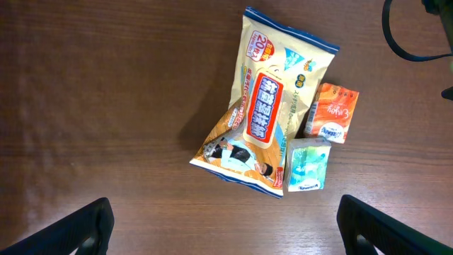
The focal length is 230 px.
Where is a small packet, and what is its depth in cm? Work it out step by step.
Pixel: (333, 108)
Edges: (324, 136), (338, 86)
Size in pixels = sqrt((338 - 324)**2 + (136 - 86)**2) = 52 px
Physical size ~ 7.1 cm
Distance from the camera = focal length * physical size / size in pixels = 230 * 7.1 / 52 = 31.4 cm
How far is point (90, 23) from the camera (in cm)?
30.5
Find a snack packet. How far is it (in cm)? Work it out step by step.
Pixel: (285, 57)
Edges: (233, 182), (292, 28)
Size in pixels = sqrt((292 - 233)**2 + (182 - 28)**2) = 165 px
Physical size ~ 21.7 cm
Distance from the camera = focal length * physical size / size in pixels = 230 * 21.7 / 165 = 30.2 cm
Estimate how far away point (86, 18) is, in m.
0.304
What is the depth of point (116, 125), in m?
0.319
